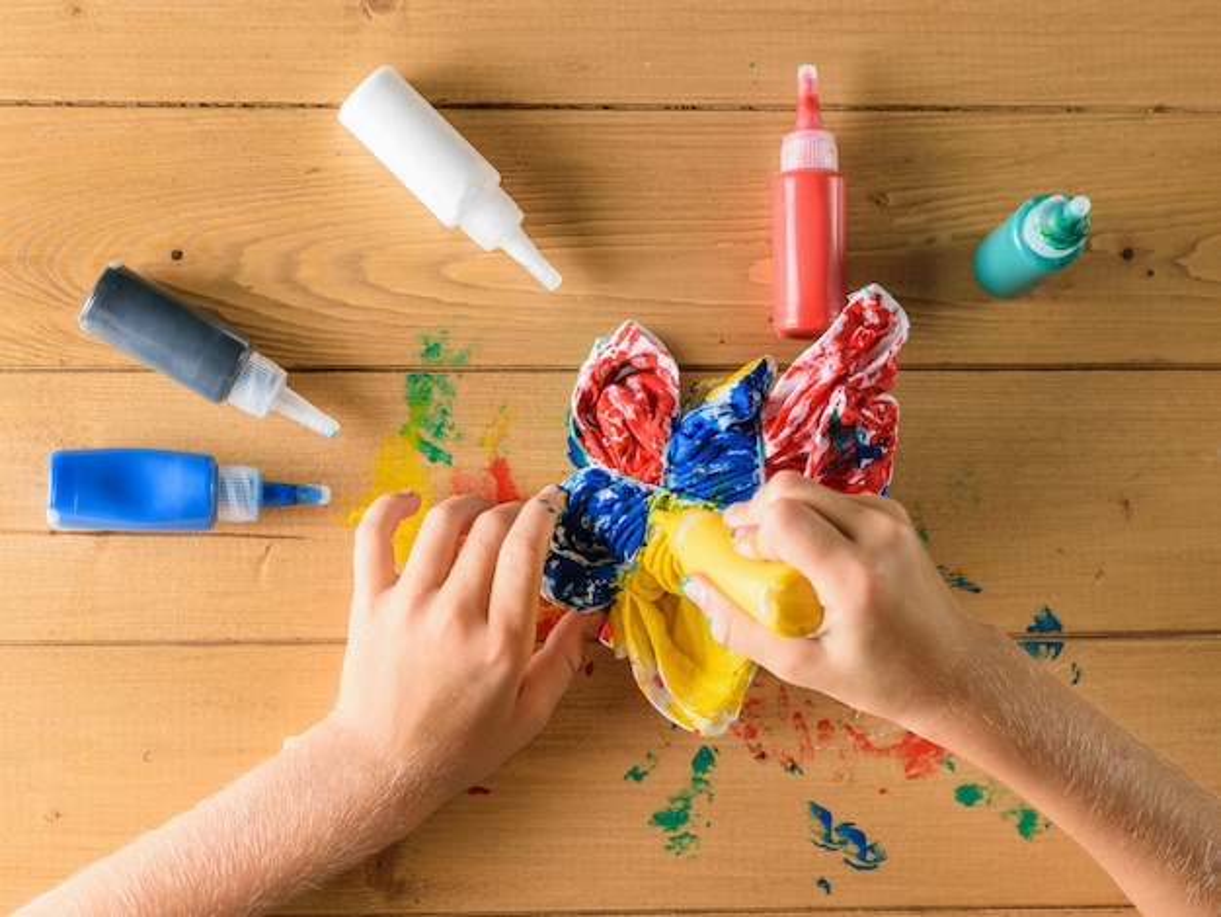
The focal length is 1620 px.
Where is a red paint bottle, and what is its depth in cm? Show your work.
Position in the image: (808, 223)
Opposite edges: (806, 336), (810, 65)
Apparent span = √((810 - 806)² + (336 - 65)²) = 271 px
Actual span ≈ 11.9 cm
Depth = focal length · actual span / apparent span = 1620 · 11.9 / 271 = 71.1 cm
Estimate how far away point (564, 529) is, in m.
0.701
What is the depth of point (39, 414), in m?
0.729
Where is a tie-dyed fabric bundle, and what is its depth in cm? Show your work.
Position in the image: (707, 473)
Opposite edges: (609, 640), (870, 285)
Apparent span = √((870 - 609)² + (640 - 285)²) = 441 px
Actual span ≈ 18.9 cm
Depth = focal length · actual span / apparent span = 1620 · 18.9 / 441 = 69.4 cm
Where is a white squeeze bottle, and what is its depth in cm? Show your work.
Position in the image: (439, 166)
Opposite edges: (357, 86), (558, 285)
Apparent span = √((558 - 357)² + (285 - 86)²) = 283 px
Actual span ≈ 12.3 cm
Depth = focal length · actual span / apparent span = 1620 · 12.3 / 283 = 70.4 cm
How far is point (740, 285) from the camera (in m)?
0.739
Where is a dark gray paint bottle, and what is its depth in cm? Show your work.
Position in the image: (192, 348)
Opposite edges: (90, 291), (338, 430)
Apparent span = √((338 - 90)² + (430 - 291)²) = 284 px
Actual span ≈ 12.4 cm
Depth = focal length · actual span / apparent span = 1620 · 12.4 / 284 = 70.7 cm
